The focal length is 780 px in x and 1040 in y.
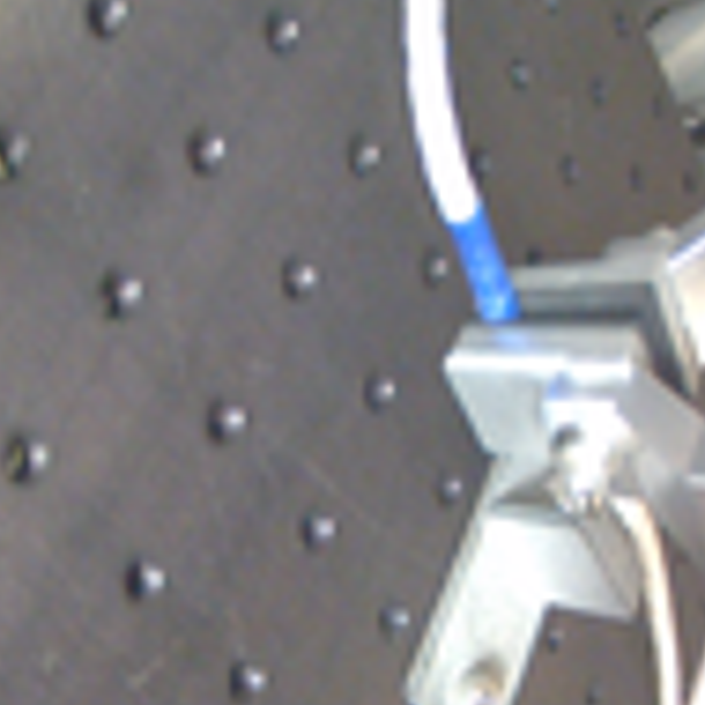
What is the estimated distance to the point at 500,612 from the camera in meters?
0.166

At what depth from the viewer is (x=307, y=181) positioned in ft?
0.461

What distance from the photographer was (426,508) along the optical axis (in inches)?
6.17

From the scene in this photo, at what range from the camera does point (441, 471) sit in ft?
0.532

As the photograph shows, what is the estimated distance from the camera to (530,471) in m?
0.171

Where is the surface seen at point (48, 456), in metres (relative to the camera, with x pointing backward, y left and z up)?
(-0.110, 0.045, -0.012)

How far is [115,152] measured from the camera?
118 millimetres

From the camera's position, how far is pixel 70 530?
11.2cm

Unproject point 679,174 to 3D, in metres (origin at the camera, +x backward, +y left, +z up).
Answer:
(-0.228, -0.102, 0.042)

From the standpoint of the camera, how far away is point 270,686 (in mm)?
133

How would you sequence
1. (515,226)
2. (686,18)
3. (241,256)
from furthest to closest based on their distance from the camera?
(686,18)
(515,226)
(241,256)

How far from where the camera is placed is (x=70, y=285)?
11.3 centimetres

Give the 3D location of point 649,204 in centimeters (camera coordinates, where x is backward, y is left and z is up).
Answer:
(-21.6, -8.7, 3.2)

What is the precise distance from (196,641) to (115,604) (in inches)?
0.61

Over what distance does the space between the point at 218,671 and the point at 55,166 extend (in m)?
0.068

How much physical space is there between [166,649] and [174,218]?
0.173 feet

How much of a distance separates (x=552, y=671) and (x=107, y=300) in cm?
12.6

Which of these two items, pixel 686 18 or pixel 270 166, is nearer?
pixel 270 166

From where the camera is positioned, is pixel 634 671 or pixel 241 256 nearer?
pixel 241 256

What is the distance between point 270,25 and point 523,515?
8.8 centimetres

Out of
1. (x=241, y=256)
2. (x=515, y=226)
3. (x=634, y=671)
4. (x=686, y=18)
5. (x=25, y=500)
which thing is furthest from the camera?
(x=686, y=18)

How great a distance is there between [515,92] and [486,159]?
0.017 meters
